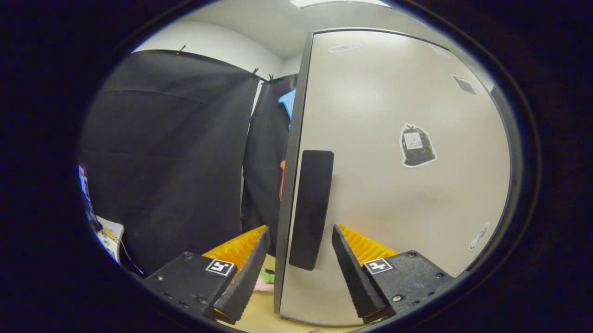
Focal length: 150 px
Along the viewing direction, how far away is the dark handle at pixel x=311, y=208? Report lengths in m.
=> The dark handle at pixel x=311, y=208 sits about 0.144 m away.
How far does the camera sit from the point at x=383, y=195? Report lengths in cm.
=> Approximately 13.8 cm.
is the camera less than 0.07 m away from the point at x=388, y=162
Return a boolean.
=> false
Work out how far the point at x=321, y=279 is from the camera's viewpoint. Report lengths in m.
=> 0.156 m, roughly.
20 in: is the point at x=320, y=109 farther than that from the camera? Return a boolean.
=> false
